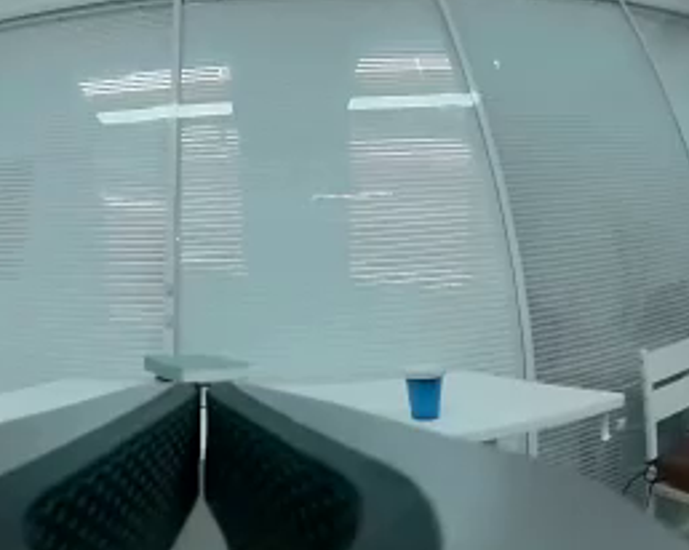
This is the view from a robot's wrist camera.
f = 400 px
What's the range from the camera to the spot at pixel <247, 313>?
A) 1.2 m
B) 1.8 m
A)

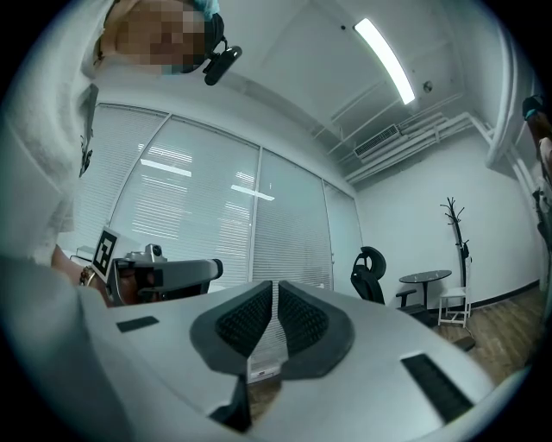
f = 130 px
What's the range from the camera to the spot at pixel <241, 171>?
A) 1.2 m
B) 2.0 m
A)

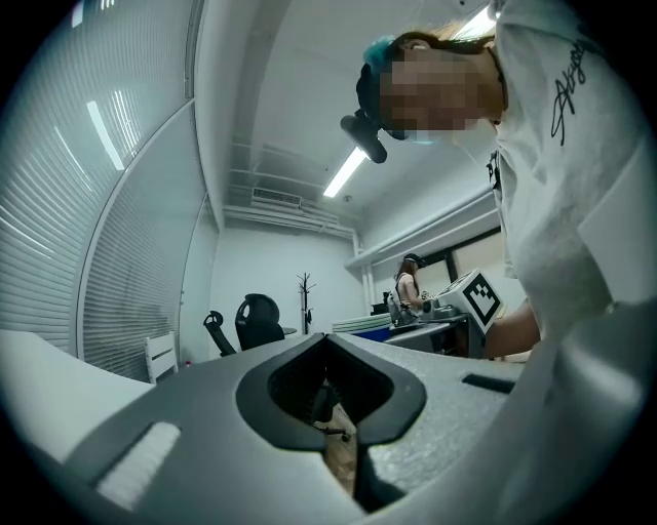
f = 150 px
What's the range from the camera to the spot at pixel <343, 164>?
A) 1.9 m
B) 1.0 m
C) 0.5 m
A)

